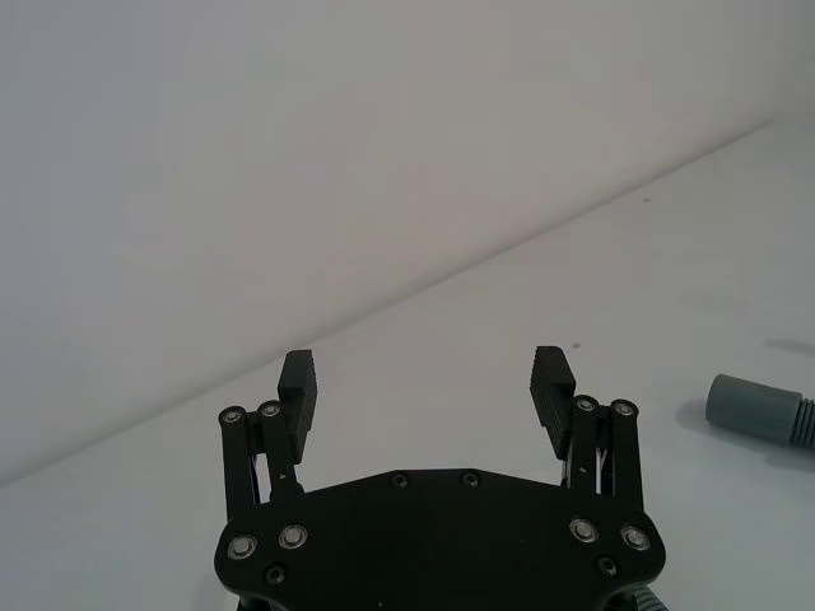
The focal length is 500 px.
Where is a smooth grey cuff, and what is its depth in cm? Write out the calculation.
Pixel: (754, 407)
Endpoints: (746, 433), (759, 385)
Size in the image = √((759 - 746)² + (433 - 385)²) = 50 px
Actual size ≈ 2.5 cm
Depth = focal length · actual size / size in the image = 500 · 2.5 / 50 = 25.0 cm
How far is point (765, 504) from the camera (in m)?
0.22
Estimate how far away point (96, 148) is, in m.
0.27
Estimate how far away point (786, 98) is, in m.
0.66
